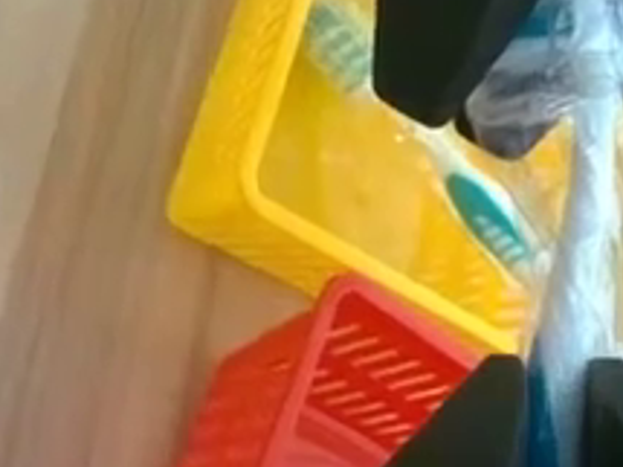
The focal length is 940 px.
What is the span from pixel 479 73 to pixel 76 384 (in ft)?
0.48

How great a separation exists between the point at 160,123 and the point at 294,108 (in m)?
0.04

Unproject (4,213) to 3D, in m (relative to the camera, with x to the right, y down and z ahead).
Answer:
(-0.067, -0.005, 0.227)

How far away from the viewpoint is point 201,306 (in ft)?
0.84

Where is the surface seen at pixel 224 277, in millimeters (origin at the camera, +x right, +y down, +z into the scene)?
(-22, 12, 261)

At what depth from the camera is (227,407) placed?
0.763 feet

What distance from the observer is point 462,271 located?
1.043 feet

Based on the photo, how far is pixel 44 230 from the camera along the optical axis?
0.762 feet

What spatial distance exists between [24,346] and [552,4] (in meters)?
0.15

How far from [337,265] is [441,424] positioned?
0.442ft

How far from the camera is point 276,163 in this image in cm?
27.4

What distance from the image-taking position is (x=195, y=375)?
0.825ft

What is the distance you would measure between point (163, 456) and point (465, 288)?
0.396 feet

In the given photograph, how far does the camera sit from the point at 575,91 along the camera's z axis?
0.12m

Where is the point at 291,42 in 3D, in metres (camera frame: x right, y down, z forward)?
(-0.003, -0.042, 0.213)

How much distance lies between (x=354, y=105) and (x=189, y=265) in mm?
68

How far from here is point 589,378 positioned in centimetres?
9.8

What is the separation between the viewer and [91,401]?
9.16 inches
